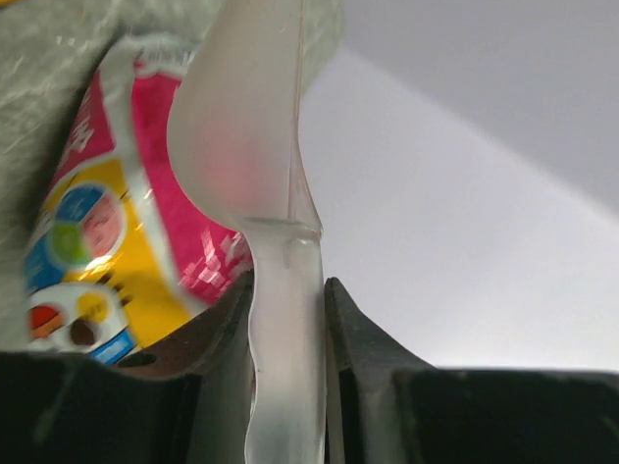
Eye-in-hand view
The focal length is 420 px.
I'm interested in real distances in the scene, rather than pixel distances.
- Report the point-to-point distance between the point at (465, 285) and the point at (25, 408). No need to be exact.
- approximately 85 cm
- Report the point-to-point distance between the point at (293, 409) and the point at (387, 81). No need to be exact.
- approximately 83 cm
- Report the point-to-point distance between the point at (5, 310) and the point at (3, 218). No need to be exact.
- approximately 13 cm
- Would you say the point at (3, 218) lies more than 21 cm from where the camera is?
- yes
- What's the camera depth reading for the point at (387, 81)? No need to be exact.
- approximately 85 cm
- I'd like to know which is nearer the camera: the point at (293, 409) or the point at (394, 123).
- the point at (293, 409)
